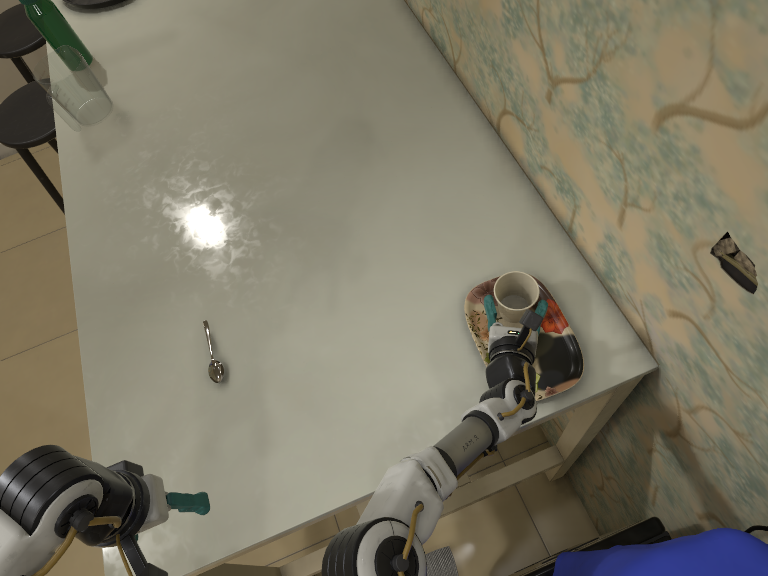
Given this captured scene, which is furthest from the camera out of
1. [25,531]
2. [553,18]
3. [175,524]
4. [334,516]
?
[334,516]

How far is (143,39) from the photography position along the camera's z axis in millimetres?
1521

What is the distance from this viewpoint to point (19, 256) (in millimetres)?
2649

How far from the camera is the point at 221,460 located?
0.94 m

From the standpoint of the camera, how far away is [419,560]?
0.56 m

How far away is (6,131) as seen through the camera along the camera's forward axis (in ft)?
6.38

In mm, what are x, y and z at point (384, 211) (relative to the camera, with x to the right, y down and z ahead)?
(1, -156, 1127)

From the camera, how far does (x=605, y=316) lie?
953 mm

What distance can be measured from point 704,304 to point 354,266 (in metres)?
0.60

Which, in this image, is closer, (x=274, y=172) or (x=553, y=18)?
(x=553, y=18)

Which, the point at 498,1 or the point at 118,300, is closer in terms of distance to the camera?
the point at 498,1

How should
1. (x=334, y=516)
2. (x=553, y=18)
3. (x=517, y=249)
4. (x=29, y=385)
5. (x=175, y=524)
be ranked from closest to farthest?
(x=553, y=18) < (x=175, y=524) < (x=517, y=249) < (x=334, y=516) < (x=29, y=385)

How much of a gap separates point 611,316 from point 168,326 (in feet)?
2.69

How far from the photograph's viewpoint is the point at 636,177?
748mm

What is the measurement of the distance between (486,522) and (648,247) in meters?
1.31

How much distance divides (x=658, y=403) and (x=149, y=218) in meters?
1.08

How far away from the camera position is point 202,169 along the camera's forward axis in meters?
1.26

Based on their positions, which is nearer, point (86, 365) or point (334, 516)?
point (86, 365)

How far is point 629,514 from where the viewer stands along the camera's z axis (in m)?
1.36

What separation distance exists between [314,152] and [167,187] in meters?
0.34

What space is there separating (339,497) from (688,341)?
574 mm

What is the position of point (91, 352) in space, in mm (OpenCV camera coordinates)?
(-569, 125, 1074)

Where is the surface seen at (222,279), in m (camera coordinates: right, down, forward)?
(-0.324, -0.017, 1.108)
